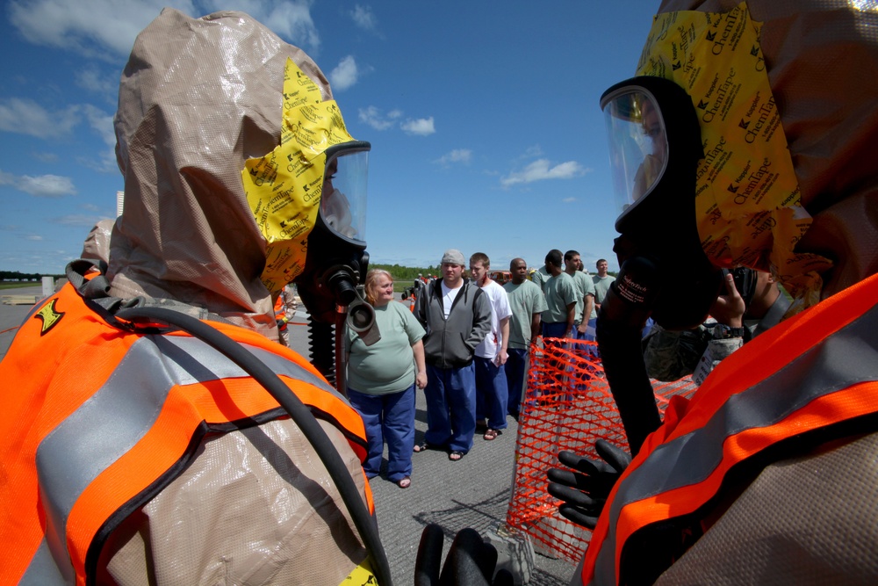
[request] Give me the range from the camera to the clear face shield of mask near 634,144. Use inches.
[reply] The camera is 24.2 in from the clear face shield of mask near 634,144.
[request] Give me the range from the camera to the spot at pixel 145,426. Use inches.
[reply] The camera is 15.1 in from the spot at pixel 145,426.
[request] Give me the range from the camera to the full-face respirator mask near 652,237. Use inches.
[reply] The camera is 22.2 in from the full-face respirator mask near 652,237.
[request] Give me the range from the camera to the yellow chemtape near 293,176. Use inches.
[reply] The camera is 24.1 in from the yellow chemtape near 293,176.
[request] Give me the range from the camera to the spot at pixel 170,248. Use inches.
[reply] The camera is 21.1 in from the spot at pixel 170,248.
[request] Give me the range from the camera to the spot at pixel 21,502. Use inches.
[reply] The camera is 15.6 in from the spot at pixel 21,502.
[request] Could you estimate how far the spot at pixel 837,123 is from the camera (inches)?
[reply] Maybe 15.6 in.
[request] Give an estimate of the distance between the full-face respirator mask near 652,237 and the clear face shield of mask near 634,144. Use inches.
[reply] Best guess: 4.9 in.
